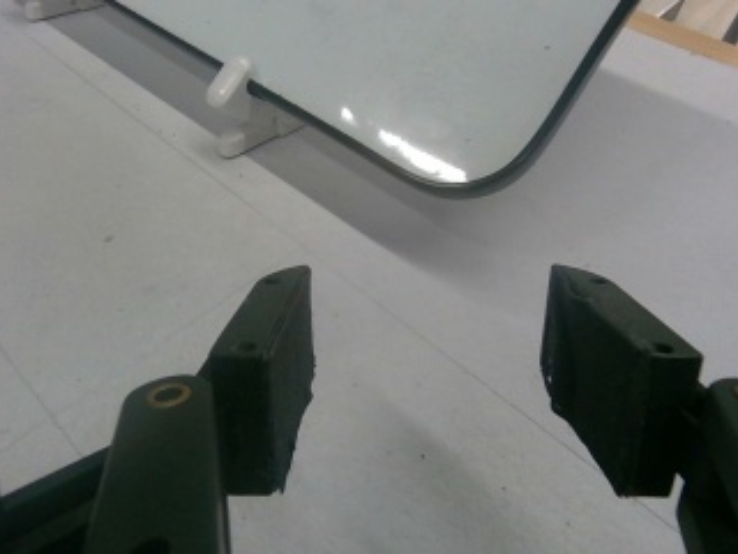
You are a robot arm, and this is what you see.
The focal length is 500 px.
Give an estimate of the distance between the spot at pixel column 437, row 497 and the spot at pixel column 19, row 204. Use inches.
7 inches
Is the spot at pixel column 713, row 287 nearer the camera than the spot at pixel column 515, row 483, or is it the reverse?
the spot at pixel column 515, row 483
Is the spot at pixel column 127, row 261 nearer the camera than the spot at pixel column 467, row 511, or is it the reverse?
the spot at pixel column 467, row 511
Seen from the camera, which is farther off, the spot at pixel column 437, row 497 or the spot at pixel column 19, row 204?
the spot at pixel column 19, row 204
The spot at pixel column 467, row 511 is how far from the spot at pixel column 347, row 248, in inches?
4 inches
